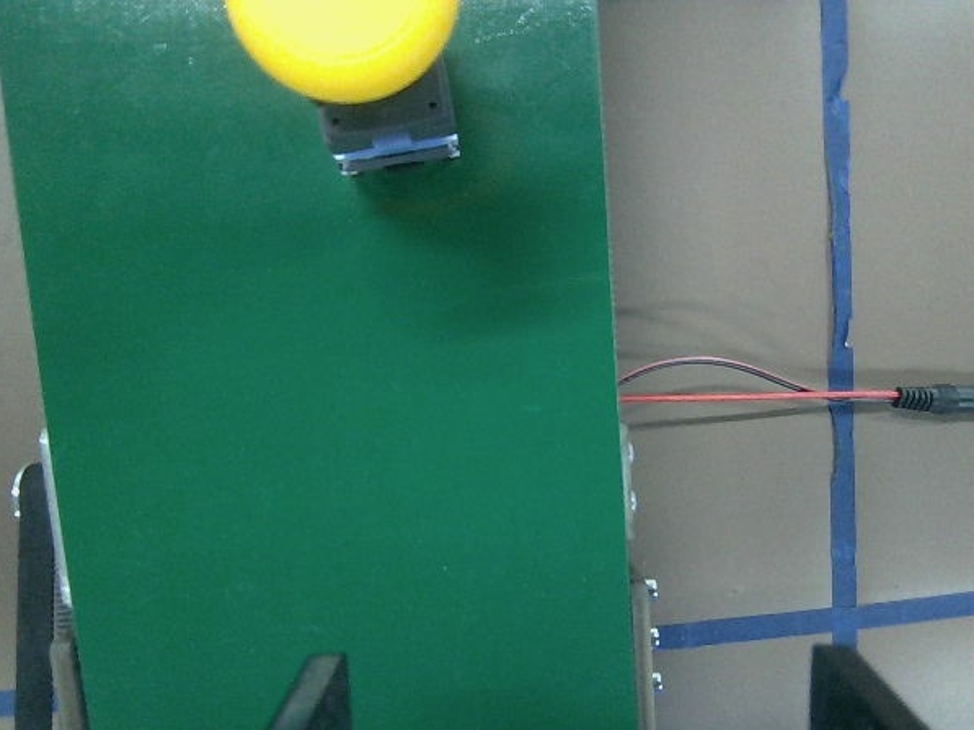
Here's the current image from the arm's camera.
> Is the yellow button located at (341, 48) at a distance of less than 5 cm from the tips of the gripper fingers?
no
